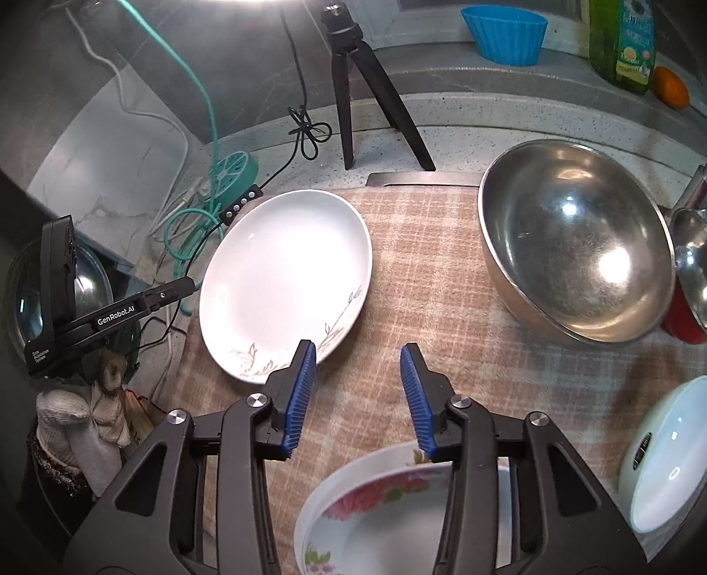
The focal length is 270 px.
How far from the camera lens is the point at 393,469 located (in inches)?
5.39

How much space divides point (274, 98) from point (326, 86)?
9.3cm

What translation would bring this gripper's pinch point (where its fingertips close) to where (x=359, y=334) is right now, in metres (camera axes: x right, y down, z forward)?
(0.003, 0.005, 0.076)

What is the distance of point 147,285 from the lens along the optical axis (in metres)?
0.414

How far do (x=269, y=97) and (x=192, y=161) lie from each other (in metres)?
0.234

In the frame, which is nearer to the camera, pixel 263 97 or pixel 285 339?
pixel 285 339

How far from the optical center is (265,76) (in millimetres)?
306

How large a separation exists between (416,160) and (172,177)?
1.498 feet

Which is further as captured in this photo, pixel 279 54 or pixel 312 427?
pixel 279 54

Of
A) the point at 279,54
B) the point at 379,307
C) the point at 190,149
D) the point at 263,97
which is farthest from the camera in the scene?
the point at 190,149

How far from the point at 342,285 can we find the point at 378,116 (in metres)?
0.261

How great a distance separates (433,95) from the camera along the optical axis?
0.921 feet

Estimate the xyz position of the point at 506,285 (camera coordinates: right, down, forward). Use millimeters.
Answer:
(75, 3, 120)

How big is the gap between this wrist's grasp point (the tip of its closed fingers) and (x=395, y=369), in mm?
67

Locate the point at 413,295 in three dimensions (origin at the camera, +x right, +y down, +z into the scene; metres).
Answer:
(0.045, 0.012, 0.204)

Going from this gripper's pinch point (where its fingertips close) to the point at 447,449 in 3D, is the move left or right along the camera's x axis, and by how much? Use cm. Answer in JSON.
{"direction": "right", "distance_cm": 2.5}

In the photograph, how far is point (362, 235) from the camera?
210 millimetres

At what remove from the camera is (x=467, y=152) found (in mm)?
284

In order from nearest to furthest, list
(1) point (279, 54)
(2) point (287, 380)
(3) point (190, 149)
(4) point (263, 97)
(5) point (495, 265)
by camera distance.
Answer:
(2) point (287, 380), (5) point (495, 265), (1) point (279, 54), (4) point (263, 97), (3) point (190, 149)

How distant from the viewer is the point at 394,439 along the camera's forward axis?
166 mm

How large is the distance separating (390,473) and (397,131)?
0.388 m

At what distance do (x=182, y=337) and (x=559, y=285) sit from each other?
16.70 inches

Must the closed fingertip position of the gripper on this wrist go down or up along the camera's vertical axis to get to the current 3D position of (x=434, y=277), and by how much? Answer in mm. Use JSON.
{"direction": "up", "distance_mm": 39}

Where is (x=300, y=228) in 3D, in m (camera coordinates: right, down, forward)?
(-0.053, -0.051, 0.258)

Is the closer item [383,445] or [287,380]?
[287,380]

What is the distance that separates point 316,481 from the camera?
0.555 feet

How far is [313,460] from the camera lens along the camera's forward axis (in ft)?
0.581
